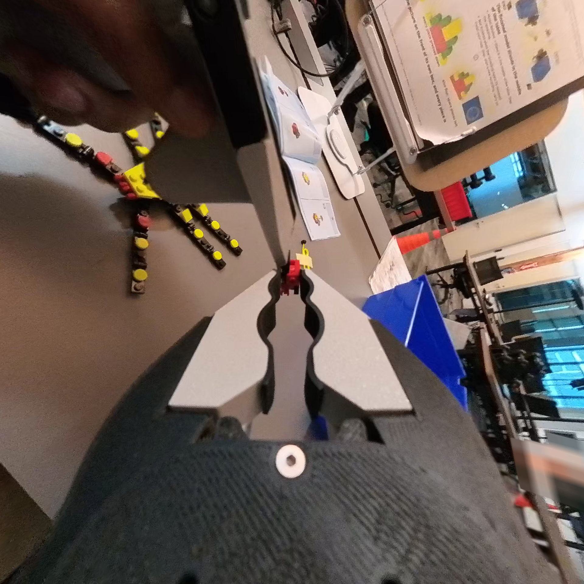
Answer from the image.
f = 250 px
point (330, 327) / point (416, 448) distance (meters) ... 0.044
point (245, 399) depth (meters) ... 0.067
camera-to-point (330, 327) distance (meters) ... 0.090
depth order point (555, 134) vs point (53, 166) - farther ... point (555, 134)
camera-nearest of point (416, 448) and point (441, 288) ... point (416, 448)
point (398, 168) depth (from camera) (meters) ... 2.257
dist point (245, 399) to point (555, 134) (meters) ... 7.246
